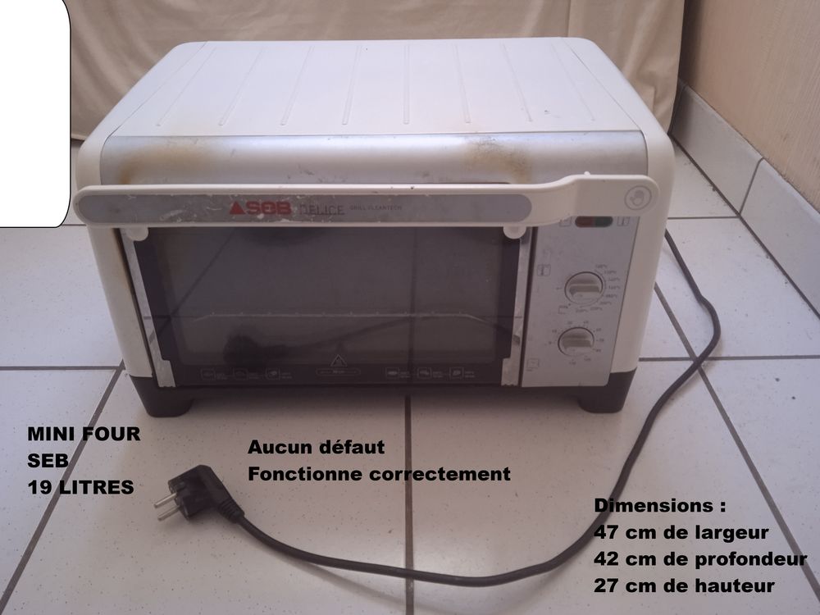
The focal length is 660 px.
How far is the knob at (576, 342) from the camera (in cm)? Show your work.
Opposite edges: (557, 340), (594, 340)
Physical size ≈ 3.2 cm
Size in the image = 594 - 557 = 37 px
Depth = focal length · physical size / size in the image = 660 · 3.2 / 37 = 57.1 cm
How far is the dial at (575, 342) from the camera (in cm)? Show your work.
Opposite edges: (557, 340), (594, 340)
Physical size ≈ 3.2 cm
Size in the image = 594 - 557 = 37 px
Depth = focal length · physical size / size in the image = 660 · 3.2 / 37 = 57.1 cm
